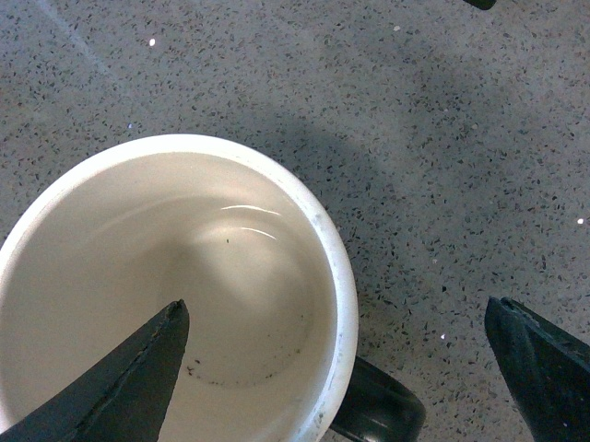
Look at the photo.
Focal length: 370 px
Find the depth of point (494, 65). 8.1 inches
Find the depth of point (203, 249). 7.3 inches
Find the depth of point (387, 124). 7.9 inches
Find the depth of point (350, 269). 3.7 inches
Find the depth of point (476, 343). 6.8 inches
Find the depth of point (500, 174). 7.5 inches
